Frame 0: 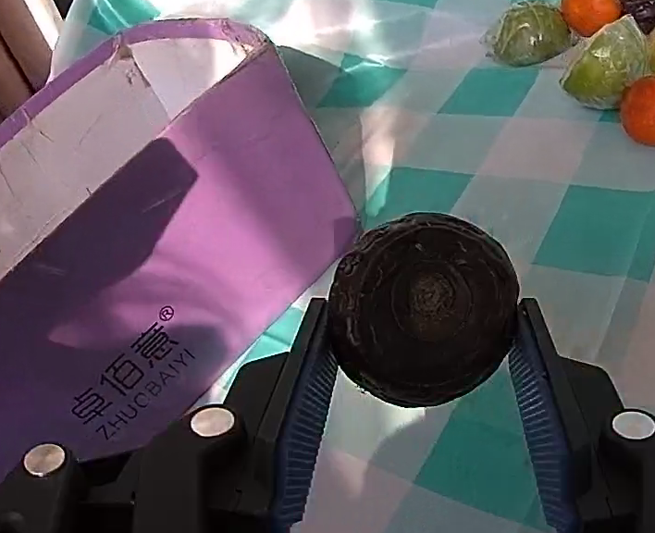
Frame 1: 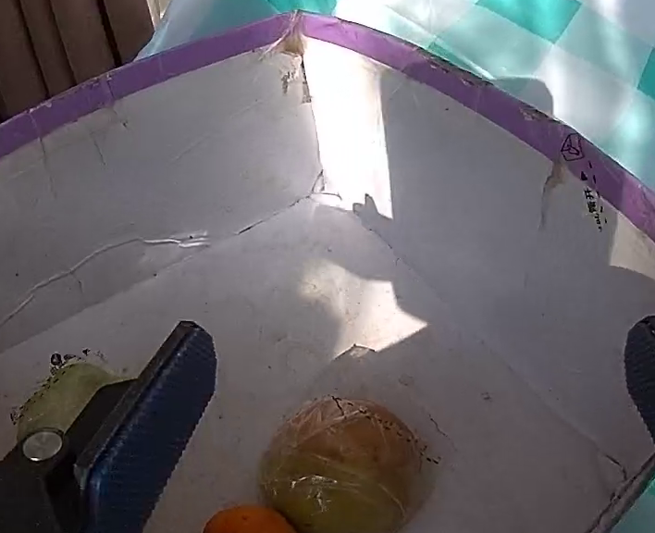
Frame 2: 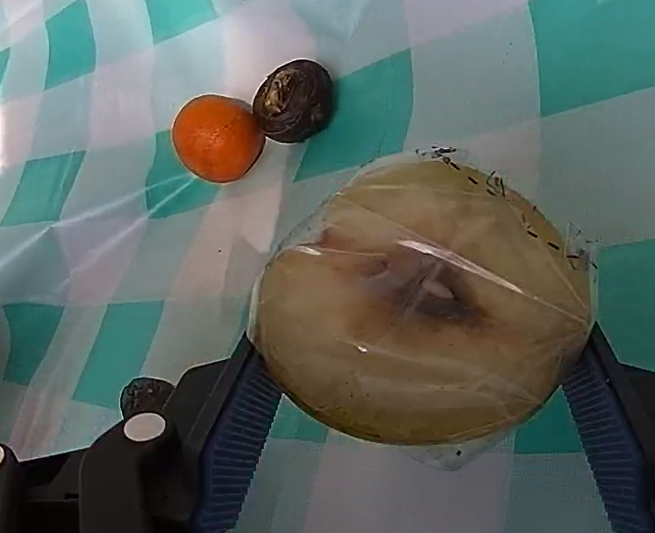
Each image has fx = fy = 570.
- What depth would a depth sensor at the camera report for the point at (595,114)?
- 6 inches.
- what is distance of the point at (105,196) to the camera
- 13 inches.
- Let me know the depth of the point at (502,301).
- 4 inches.
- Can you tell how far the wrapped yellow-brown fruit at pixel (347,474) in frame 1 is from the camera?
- 8 inches.
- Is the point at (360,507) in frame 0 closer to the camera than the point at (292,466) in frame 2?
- No.
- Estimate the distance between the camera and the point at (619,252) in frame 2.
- 5 inches.
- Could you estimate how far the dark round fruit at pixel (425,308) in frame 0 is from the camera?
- 4 inches.
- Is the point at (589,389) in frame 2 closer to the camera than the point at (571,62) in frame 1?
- Yes.
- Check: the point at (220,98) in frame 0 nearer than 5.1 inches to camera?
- No.
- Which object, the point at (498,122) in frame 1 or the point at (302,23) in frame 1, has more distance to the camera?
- The point at (302,23) in frame 1.
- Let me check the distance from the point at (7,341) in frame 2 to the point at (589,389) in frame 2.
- 14 inches.
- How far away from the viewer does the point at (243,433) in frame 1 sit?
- 10 inches.
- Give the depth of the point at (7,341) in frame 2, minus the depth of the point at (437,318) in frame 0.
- 9 inches.
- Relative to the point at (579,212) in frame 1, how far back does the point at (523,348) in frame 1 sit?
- 2 inches.
